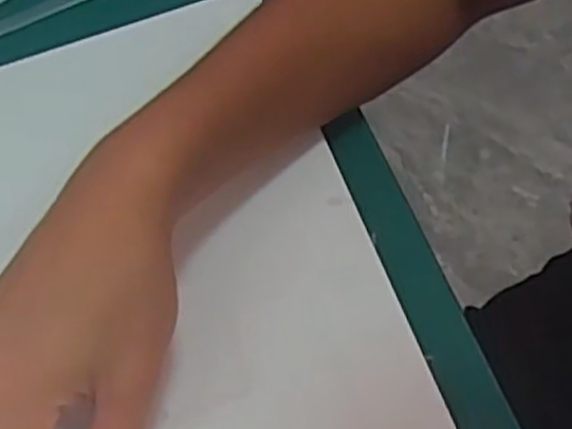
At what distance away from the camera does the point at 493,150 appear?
1.299 metres

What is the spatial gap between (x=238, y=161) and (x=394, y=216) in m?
0.084

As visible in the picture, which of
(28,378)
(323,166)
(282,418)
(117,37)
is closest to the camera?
(28,378)

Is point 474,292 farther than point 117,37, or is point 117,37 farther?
point 474,292

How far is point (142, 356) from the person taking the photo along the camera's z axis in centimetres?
29.3

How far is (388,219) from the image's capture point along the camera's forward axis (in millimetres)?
381

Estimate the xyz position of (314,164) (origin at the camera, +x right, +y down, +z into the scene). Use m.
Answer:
(0.014, -0.024, 0.388)

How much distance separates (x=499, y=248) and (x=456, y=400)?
0.874 metres

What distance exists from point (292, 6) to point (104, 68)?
0.135m

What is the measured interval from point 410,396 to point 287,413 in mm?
51

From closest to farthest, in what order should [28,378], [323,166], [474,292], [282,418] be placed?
[28,378], [282,418], [323,166], [474,292]

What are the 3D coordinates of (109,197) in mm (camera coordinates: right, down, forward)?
(-64, -7, 294)

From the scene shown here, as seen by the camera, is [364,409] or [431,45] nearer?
[364,409]

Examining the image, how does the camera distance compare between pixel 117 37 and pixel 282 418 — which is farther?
pixel 117 37

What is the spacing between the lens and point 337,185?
381 millimetres

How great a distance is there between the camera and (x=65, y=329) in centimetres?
27.4

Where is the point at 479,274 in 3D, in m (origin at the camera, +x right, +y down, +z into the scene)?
(0.275, 0.083, 1.180)

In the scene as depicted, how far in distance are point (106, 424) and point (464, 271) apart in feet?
3.095

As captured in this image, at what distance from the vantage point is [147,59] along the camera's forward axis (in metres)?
0.441

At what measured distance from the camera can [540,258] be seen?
1.178 m

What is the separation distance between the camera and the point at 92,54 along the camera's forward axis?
1.410 feet

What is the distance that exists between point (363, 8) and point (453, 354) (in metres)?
0.155

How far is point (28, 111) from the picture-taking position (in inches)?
16.70
